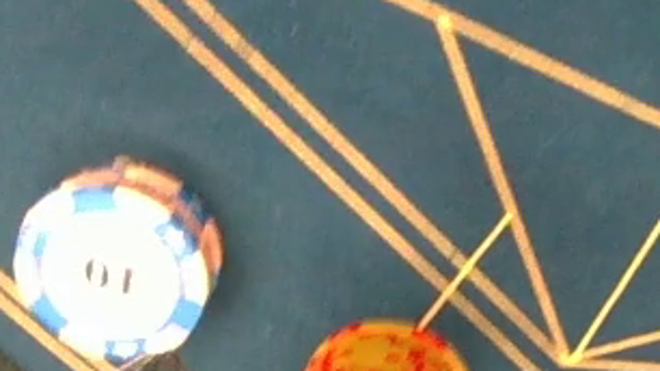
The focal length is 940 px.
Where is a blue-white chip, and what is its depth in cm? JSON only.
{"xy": [111, 268], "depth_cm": 19.2}
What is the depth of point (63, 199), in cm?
18.6
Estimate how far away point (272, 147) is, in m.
0.197
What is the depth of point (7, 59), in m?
0.190
